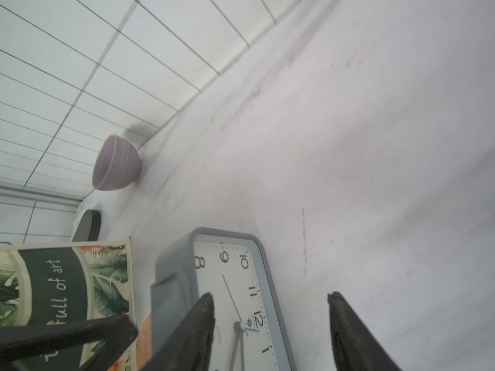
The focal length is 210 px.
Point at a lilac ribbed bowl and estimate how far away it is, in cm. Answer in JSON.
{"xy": [116, 164], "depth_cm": 40.6}
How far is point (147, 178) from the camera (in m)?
0.437
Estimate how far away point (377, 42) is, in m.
0.208
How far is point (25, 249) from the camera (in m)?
0.302
